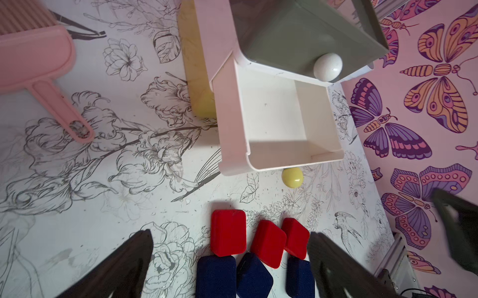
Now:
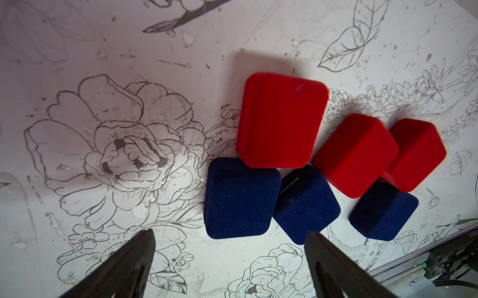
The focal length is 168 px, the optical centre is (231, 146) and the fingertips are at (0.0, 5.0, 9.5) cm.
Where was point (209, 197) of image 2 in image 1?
[198, 286]
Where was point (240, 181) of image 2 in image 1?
[214, 269]
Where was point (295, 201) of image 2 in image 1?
[246, 275]
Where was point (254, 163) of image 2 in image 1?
[220, 254]
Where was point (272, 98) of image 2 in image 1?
[223, 220]
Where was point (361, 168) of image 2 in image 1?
[272, 247]
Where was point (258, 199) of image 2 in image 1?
[226, 277]
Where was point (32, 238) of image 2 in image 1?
out of view
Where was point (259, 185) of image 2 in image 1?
[225, 268]
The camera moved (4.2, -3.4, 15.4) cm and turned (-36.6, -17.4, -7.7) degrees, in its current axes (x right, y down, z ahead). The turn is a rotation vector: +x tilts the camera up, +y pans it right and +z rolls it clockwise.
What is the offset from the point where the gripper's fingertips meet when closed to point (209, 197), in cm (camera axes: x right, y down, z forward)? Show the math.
Same point in image 1: (198, 286)
Lens distortion: small, but non-square pixels can throw off triangulation
Estimated depth ≈ 12.2 cm
Right of the camera ≈ -1.6 cm
Down from the camera ≈ 3.5 cm
Offset = (right, down, depth) − fingertips = (-1.6, 3.5, 12.2) − (0.0, 5.0, 9.5) = (-1.6, -1.5, 2.7) cm
Between the fingers? no
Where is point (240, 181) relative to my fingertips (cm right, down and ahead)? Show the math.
Same point in image 1: (214, 269)
Lens distortion: small, but non-square pixels can throw off triangulation
Estimated depth ≈ 11.8 cm
Right of the camera = (x − centre x) × depth ÷ focal length = (240 − 231) × 11.8 ÷ 168 = 0.6 cm
Down from the camera = (y − centre y) × depth ÷ focal length = (181 − 146) × 11.8 ÷ 168 = 2.5 cm
Offset = (right, down, depth) − fingertips = (0.6, 2.5, 11.8) − (0.0, 5.0, 9.5) = (0.6, -2.5, 2.3) cm
Between the fingers? no
